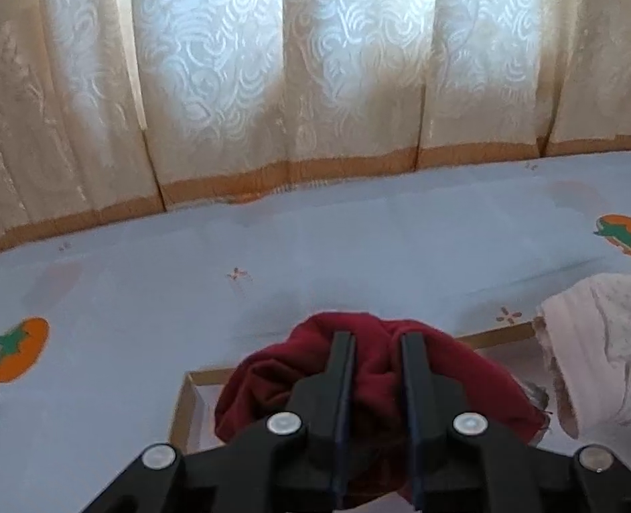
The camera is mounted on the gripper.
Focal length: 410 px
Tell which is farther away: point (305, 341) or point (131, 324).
The farther one is point (131, 324).

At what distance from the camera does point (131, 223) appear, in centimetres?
Depth: 46.7cm.

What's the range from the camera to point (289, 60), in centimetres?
38.2cm or so.

